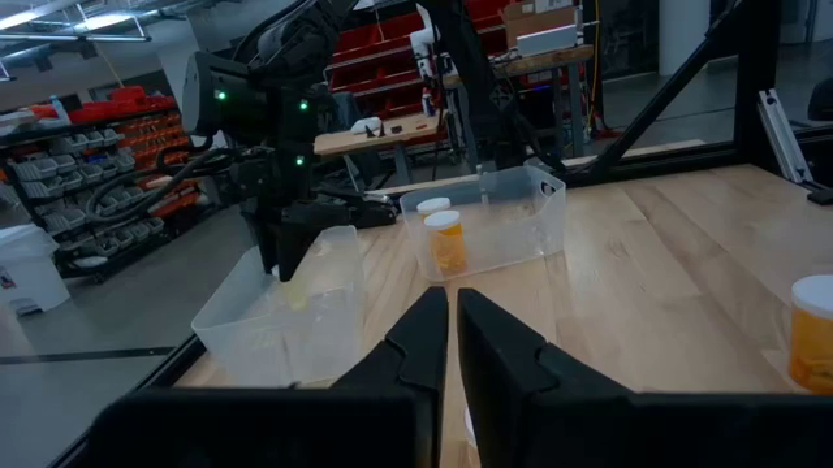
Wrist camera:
### With the camera as the reference point, is the bottle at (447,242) farther or closer than the white cap at (814,286)?
Farther.

### Horizontally in the photo, is the path from the white cap at (814,286) to the bottle to the right or to the left?
Left.

### Is the bottle narrow enough to fit between fingers that open to 0.061 m?
Yes.

